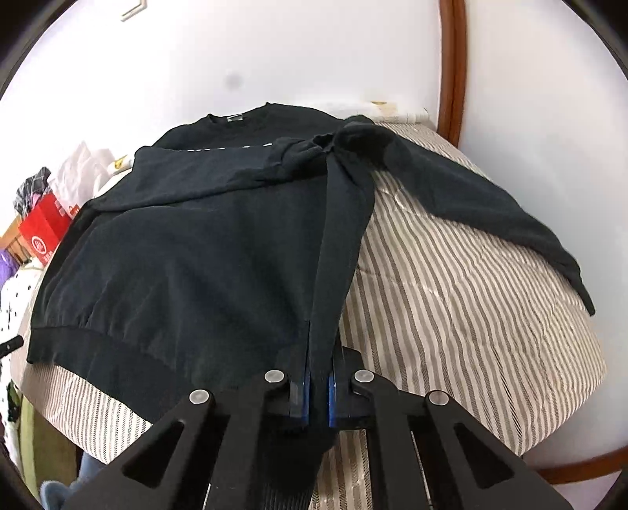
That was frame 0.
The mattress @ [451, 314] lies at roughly 18 cm from the camera.
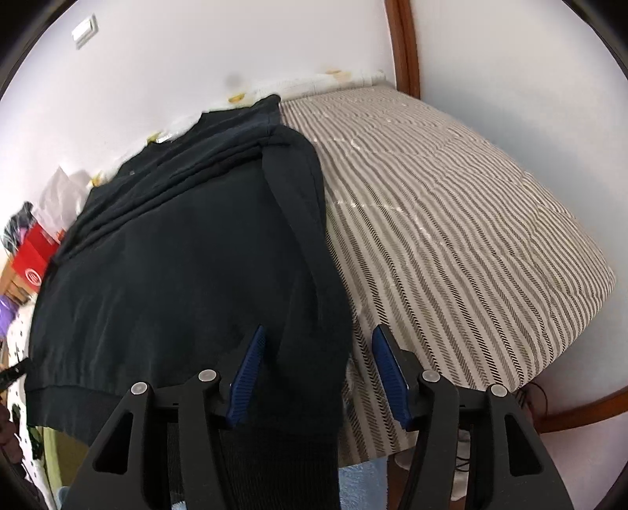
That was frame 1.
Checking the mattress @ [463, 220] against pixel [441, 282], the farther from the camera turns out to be the mattress @ [463, 220].
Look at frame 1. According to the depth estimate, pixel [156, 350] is 13 cm from the camera.
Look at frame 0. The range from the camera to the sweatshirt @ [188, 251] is 21 cm.
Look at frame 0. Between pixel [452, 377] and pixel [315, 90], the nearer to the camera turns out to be pixel [452, 377].
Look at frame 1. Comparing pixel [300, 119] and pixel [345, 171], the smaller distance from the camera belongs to pixel [345, 171].
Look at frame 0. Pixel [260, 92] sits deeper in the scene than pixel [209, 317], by 32 cm.
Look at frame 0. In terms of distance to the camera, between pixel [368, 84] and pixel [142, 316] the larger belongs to pixel [368, 84].
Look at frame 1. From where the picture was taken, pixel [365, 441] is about 10 cm away.
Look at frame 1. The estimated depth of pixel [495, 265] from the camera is 14 cm.
